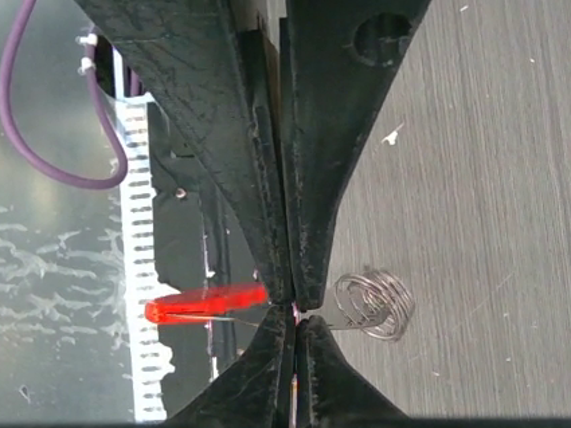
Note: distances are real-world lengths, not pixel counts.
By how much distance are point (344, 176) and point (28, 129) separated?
18.67 inches

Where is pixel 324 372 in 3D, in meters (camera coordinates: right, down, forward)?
(0.007, 0.027, 0.097)

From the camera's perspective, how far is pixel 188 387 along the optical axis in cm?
46.6

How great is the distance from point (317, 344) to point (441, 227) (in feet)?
1.19

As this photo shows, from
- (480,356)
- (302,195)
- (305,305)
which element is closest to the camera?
(302,195)

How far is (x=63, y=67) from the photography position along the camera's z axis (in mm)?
516

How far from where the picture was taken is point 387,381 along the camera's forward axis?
448 mm

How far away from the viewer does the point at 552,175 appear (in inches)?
17.77

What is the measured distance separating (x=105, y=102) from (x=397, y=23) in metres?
0.47

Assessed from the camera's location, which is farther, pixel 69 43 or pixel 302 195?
pixel 69 43

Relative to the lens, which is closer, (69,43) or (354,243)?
(354,243)

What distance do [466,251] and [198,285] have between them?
21.7 centimetres

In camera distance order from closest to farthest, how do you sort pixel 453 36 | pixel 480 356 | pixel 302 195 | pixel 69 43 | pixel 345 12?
pixel 345 12, pixel 302 195, pixel 480 356, pixel 453 36, pixel 69 43

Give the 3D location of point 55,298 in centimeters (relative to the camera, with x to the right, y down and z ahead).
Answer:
(-19.2, 7.2, 49.0)

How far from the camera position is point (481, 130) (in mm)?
463

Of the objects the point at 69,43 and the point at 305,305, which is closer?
the point at 305,305

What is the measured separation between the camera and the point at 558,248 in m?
0.44

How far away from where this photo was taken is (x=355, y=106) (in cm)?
9.0

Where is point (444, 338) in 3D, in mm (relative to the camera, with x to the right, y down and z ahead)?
(125, 98, 447)

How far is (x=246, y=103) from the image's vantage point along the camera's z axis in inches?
3.52

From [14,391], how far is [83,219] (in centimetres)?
15.6

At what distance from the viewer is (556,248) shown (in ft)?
1.46

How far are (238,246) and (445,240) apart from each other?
0.17 metres
